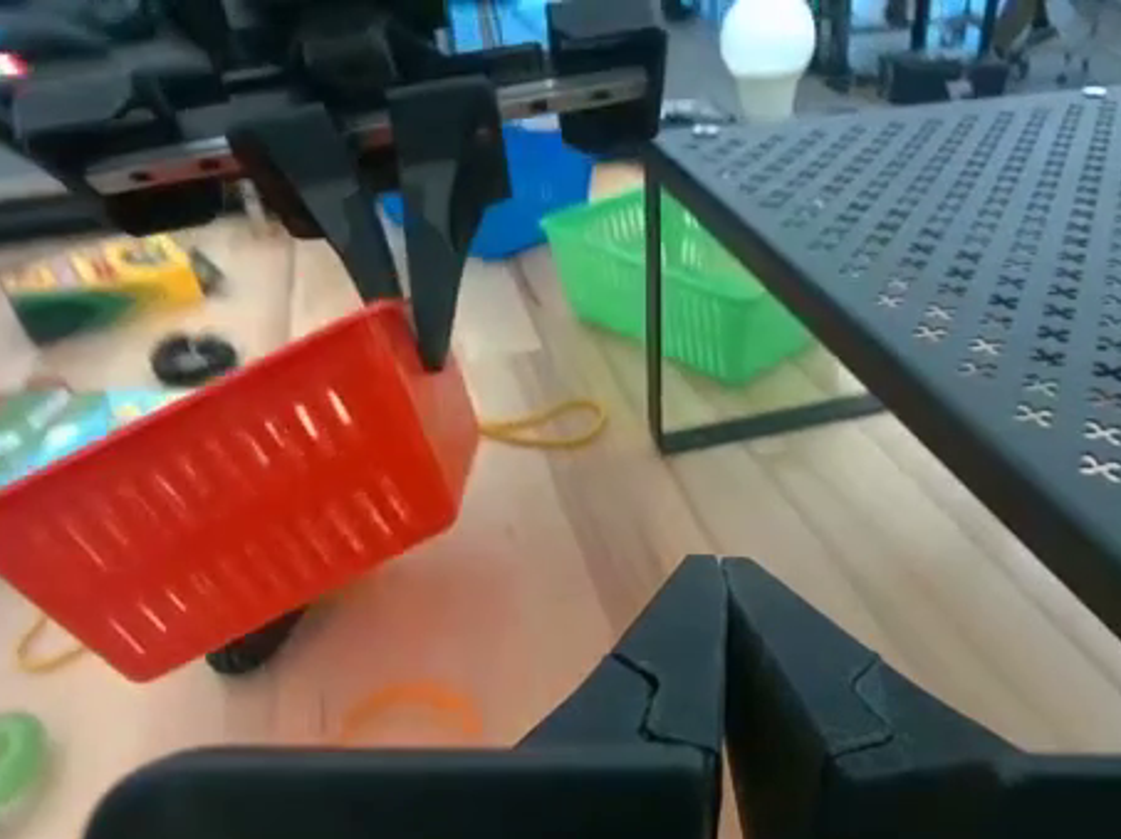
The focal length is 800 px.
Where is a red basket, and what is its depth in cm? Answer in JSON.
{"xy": [246, 498], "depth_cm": 18.5}
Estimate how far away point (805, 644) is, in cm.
7.7
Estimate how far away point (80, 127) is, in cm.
21.5
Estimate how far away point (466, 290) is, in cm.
50.9
